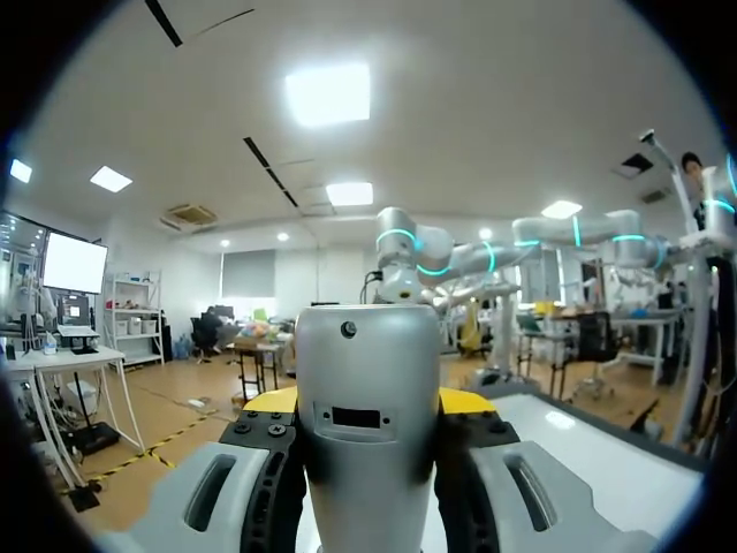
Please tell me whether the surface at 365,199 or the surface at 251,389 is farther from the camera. surface at 365,199
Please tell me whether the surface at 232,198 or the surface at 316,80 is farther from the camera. surface at 232,198
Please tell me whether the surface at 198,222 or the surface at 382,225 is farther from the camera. surface at 198,222
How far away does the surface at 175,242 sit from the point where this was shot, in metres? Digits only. 3.78
